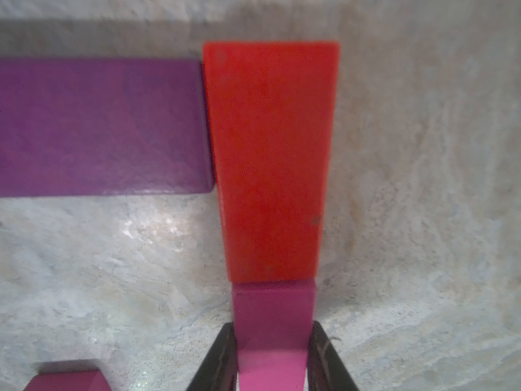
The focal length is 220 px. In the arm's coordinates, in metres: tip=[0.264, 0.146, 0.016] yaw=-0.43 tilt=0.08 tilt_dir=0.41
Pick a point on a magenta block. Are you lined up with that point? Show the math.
Magenta block: at (273, 303)
Going straight down, the gripper lands at: (272, 329)
Gap right in the image: about -0.001 m
Gap up in the image: about 0.026 m
Image right, in the arm's axes = (cos(yaw), sin(yaw)) = (cos(-0.43), sin(-0.43)) = (0.909, -0.417)
Image up, in the arm's axes = (-sin(yaw), cos(yaw)) = (0.417, 0.909)
Move = gap right * image right + gap up * image up = -0.001 * (0.909, -0.417) + 0.026 * (0.417, 0.909) = (0.010, 0.024) m
Target = tip + move = (0.264, 0.146) + (0.010, 0.024) = (0.274, 0.170) m
Distance to move = sqrt(0.010^2 + 0.024^2) = 0.026 m
Lined up (within 0.02 m)? 0.026 >= 0.02, so no
